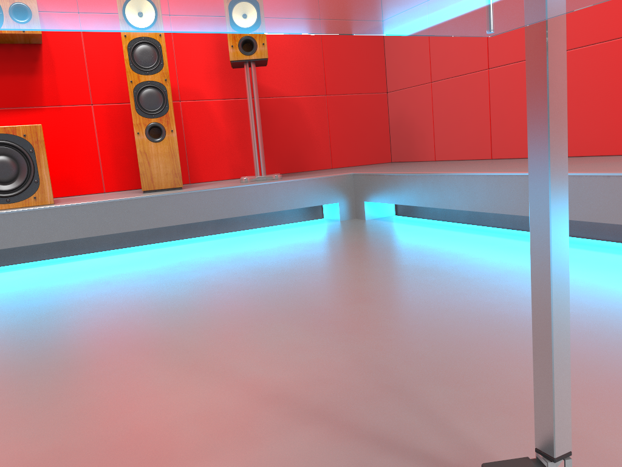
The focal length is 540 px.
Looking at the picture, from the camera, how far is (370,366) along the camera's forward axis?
3.18ft

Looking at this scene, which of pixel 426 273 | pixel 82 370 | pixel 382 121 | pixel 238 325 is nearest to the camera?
pixel 82 370

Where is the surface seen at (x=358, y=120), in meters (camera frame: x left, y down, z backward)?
(-0.33, -0.80, -3.81)

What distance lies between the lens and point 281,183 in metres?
2.75

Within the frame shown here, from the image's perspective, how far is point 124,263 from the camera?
2.21 meters

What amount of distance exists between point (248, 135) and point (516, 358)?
9.06 ft

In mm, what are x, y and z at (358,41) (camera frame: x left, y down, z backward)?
(-327, -1332, -3745)

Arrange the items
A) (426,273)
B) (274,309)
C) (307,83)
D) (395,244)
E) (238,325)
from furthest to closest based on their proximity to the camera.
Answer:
1. (307,83)
2. (395,244)
3. (426,273)
4. (274,309)
5. (238,325)

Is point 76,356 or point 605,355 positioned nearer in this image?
point 605,355

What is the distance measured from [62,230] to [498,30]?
7.41 feet

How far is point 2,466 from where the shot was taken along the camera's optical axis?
75 centimetres

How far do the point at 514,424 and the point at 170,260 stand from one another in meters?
1.69

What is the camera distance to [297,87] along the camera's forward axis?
358 centimetres

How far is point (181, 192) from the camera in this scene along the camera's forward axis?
2.53 metres

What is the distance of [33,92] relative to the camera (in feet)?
9.56

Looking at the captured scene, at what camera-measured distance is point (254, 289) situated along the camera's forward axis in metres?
1.61

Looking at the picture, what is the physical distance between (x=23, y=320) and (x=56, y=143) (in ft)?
5.84

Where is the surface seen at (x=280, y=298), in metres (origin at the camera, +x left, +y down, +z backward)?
(0.08, 0.18, -1.48)

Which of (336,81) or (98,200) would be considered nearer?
(98,200)

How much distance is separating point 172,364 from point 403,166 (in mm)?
2387

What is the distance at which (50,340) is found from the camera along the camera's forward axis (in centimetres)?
129

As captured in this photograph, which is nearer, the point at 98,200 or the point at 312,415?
the point at 312,415

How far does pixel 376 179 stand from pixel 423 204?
384 millimetres
